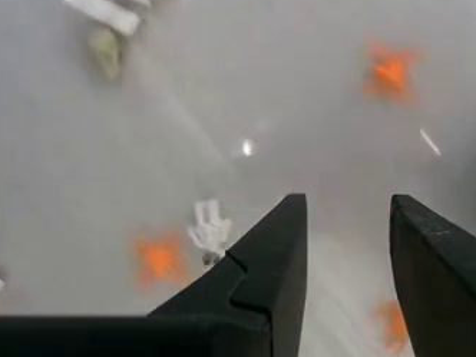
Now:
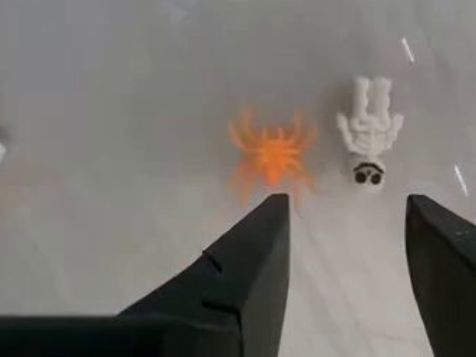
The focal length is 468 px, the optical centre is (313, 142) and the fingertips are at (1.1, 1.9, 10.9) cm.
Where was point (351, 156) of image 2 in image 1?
[201, 250]
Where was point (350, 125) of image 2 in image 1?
[195, 232]
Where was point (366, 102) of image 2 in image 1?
[202, 216]
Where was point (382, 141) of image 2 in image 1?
[217, 236]
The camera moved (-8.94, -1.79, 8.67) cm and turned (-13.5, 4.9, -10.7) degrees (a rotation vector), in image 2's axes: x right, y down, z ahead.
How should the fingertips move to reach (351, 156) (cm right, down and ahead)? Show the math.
Same point in image 1: (201, 250)
Lens distortion: small
Without the rotation = (201, 250) rotated by (13.5, -4.9, 10.7) degrees = (152, 113)
Parallax in x = 152 − 351 = -199 px
Pixels from centre = 152 − 313 = -161 px
Depth = (focal length × move right − pixels from centre × move ahead) / parallax = (468 × (-8.94) − (-161) × 8.67) / (-199) = (-4183.92 − (-1395.87)) / (-199) = -2788.05 / (-199) = 14.0 cm
Right of the camera = (x − centre x) × depth / focal length = (351 − 313) × 14.0 / 468 = 1.1 cm
Down from the camera = (y − centre y) × depth / focal length = (156 − 142) × 14.0 / 468 = 0.4 cm
From the fingertips = (right, down, depth) − fingertips = (1.1, 0.4, 14.0) − (1.1, 1.9, 10.9) = (0.0, -1.5, 3.1) cm
Would the fingertips close on that exact spot? no
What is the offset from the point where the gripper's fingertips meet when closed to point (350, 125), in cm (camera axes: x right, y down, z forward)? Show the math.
Same point in image 1: (195, 232)
Lens distortion: small
Without the rotation = (195, 232) rotated by (13.5, -4.9, 10.7) degrees = (148, 95)
Parallax in x = 148 − 350 = -202 px
Pixels from centre = 148 − 313 = -165 px
Depth = (focal length × move right − pixels from centre × move ahead) / parallax = (468 × (-8.94) − (-165) × 8.67) / (-202) = (-4183.92 − (-1430.55)) / (-202) = -2753.37 / (-202) = 13.6 cm
Right of the camera = (x − centre x) × depth / focal length = (350 − 313) × 13.6 / 468 = 1.1 cm
Down from the camera = (y − centre y) × depth / focal length = (125 − 142) × 13.6 / 468 = -0.5 cm
From the fingertips = (right, down, depth) − fingertips = (1.1, -0.5, 13.6) − (1.1, 1.9, 10.9) = (0.0, -2.4, 2.7) cm
Would the fingertips close on that exact spot? no
